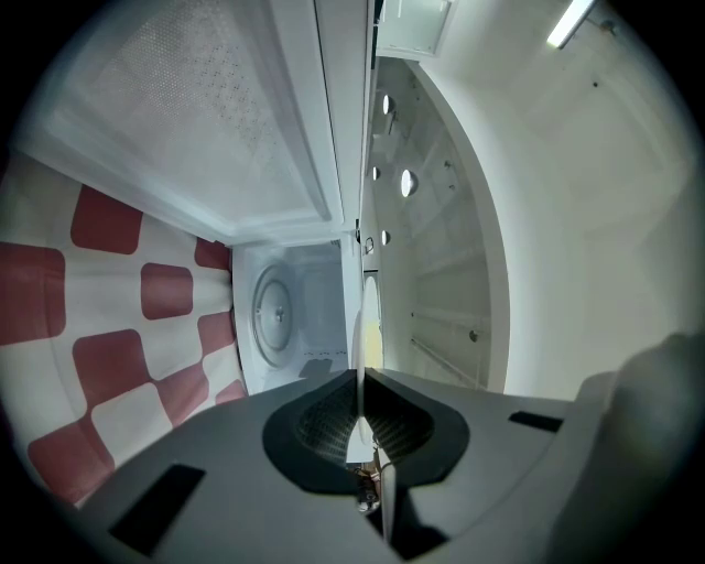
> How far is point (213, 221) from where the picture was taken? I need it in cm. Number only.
17.8
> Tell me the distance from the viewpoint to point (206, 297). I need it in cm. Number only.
22.0
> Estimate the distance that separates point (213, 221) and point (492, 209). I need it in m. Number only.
1.642
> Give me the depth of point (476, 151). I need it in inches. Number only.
41.4
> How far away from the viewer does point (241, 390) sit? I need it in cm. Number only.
26.8
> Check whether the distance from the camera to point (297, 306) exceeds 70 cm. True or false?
False
